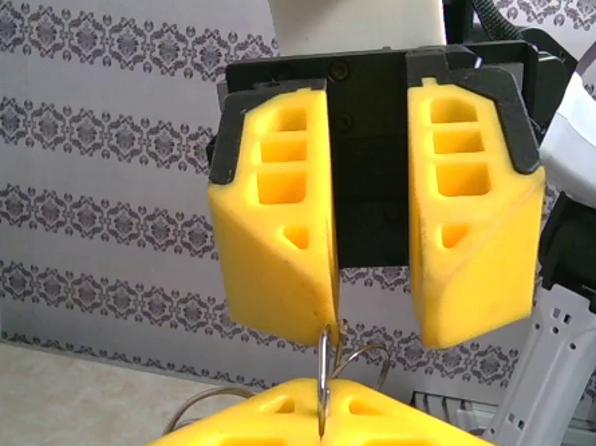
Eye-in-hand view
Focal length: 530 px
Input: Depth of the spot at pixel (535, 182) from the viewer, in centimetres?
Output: 10.2 centimetres
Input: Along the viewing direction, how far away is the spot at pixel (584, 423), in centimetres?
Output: 79.5 centimetres
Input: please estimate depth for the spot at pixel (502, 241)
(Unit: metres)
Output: 0.097 metres
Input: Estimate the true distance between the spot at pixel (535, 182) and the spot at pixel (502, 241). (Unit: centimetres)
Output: 1.5 centimetres
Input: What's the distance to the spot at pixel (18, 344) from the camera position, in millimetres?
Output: 903 millimetres
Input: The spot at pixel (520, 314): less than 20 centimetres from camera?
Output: yep
